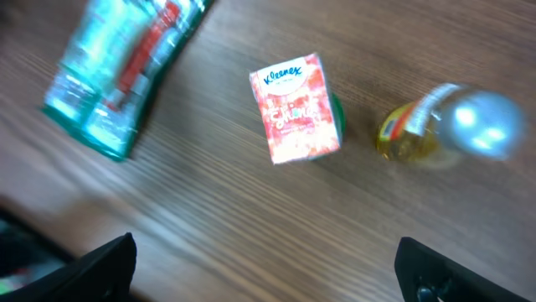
In this photo, the way the packet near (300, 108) must go, left or right, to reach the bottle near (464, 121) is right.
Distance to the camera of the packet, compared with the bottle: farther.
